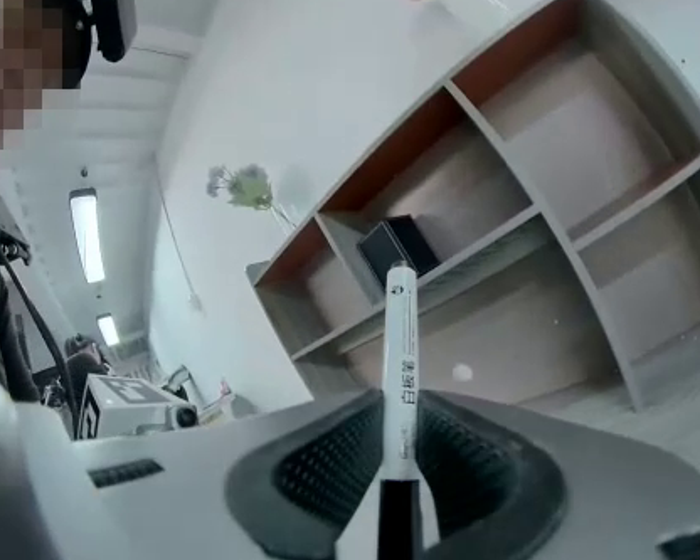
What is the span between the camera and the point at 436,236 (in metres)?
0.435

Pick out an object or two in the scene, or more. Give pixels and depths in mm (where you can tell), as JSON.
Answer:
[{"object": "black box", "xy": [394, 244], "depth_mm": 390}, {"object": "black cap", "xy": [397, 532]}]

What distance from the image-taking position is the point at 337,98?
20.58 inches

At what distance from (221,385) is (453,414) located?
1694 mm

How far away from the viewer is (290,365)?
0.891m

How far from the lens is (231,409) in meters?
1.242

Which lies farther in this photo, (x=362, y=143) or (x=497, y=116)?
(x=362, y=143)

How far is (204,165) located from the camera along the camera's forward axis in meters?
1.023

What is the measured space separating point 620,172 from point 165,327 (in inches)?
112.18

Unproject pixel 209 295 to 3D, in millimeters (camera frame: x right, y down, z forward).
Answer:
(-697, 77, 1225)

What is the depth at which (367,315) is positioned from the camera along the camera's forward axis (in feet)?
1.362

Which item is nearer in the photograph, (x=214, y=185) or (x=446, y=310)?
(x=446, y=310)

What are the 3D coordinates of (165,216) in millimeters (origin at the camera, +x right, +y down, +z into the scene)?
(-1202, -394, 1497)

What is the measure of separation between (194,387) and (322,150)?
7.235 ft

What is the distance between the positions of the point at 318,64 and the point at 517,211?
0.594 m

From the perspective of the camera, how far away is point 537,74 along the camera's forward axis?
25.6cm

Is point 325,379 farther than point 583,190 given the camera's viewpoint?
Yes

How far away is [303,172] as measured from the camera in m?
0.640
